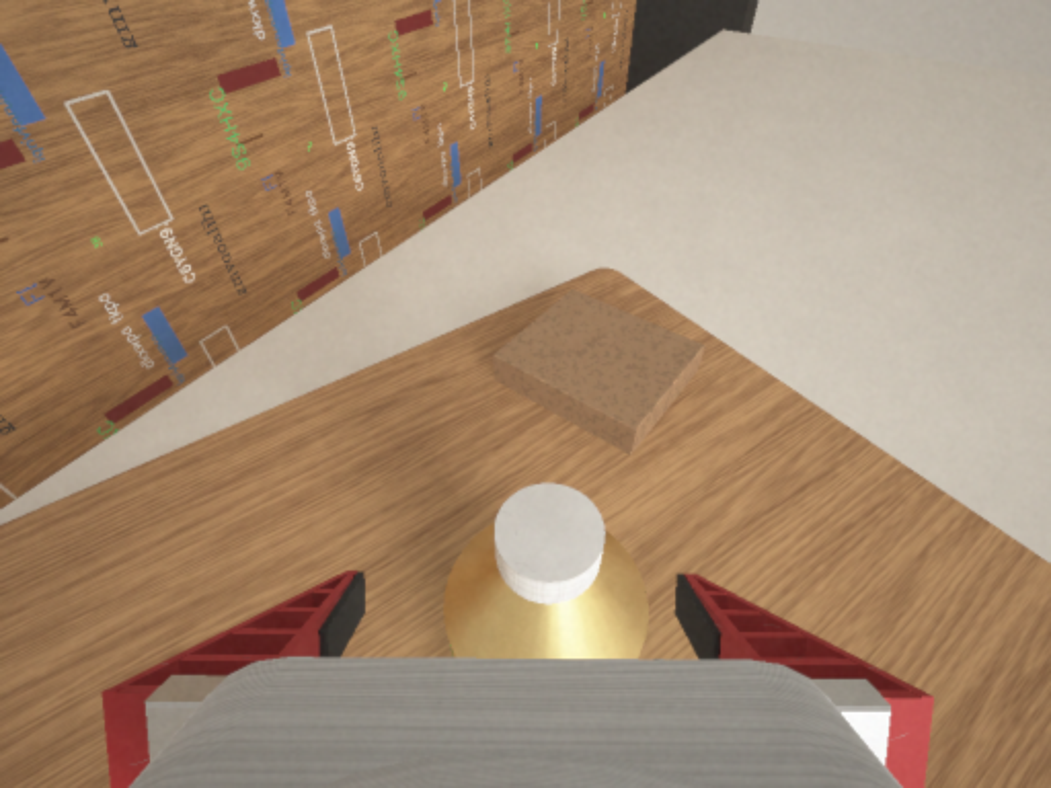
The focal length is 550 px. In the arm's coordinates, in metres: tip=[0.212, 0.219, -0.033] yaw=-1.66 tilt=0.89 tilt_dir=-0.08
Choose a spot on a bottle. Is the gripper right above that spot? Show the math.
Bottle: at (547, 585)
Going straight down, the gripper lands at: (522, 673)
Offset right in the picture ~ 0.006 m
Offset up in the picture ~ 0.011 m
Picture right, in the arm's axes = (cos(yaw), sin(yaw)) = (cos(-1.66), sin(-1.66)) = (-0.089, -0.996)
Picture up, in the arm's axes = (-sin(yaw), cos(yaw)) = (0.996, -0.089)
Move = offset right * picture right + offset up * picture up = 0.006 * (-0.089, -0.996) + 0.011 * (0.996, -0.089) = (0.010, -0.007) m
Target = tip + move = (0.212, 0.219) + (0.010, -0.007) = (0.222, 0.212) m
Distance to move = sqrt(0.010**2 + (-0.007)**2) = 0.012 m
Lined up (within 0.02 m)? 0.012 < 0.02, so yes
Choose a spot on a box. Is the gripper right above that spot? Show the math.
Box: at (598, 368)
Going straight down, the gripper lands at: (522, 673)
Offset right in the picture ~ 0.048 m
Offset up in the picture ~ 0.213 m
Picture right, in the arm's axes = (cos(yaw), sin(yaw)) = (cos(-1.66), sin(-1.66)) = (-0.089, -0.996)
Picture up, in the arm's axes = (-sin(yaw), cos(yaw)) = (0.996, -0.089)
Move = offset right * picture right + offset up * picture up = 0.048 * (-0.089, -0.996) + 0.213 * (0.996, -0.089) = (0.208, -0.067) m
Target = tip + move = (0.212, 0.219) + (0.208, -0.067) = (0.420, 0.152) m
Distance to move = sqrt(0.208**2 + (-0.067)**2) = 0.219 m
Lined up (within 0.02 m)? 0.219 >= 0.02, so no
